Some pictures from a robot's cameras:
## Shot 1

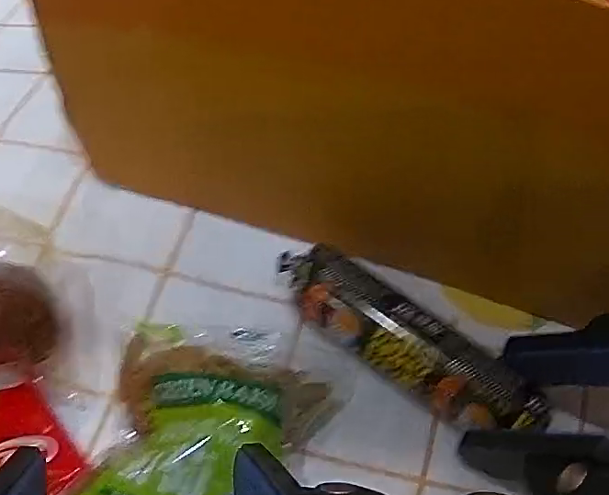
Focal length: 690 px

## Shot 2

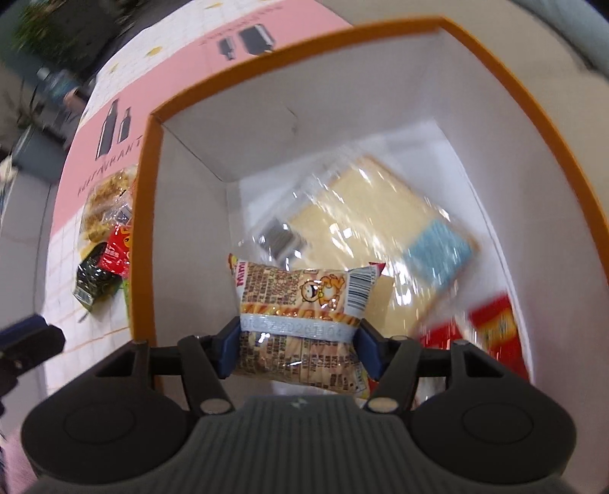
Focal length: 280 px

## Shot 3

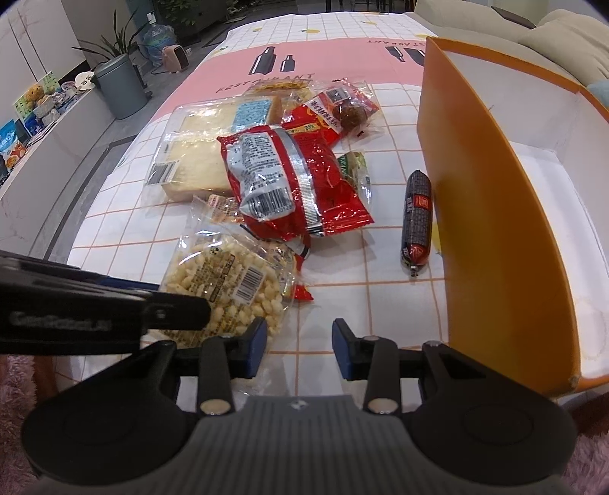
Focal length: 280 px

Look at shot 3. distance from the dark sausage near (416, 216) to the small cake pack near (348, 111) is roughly 13.8 cm
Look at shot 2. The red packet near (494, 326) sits 15.5 cm from the camera.
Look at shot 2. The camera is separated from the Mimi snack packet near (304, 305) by 12.0 cm.
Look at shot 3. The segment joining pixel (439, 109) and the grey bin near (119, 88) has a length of 181.5 cm.
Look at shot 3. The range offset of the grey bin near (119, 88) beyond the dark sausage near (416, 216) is 103.3 cm.
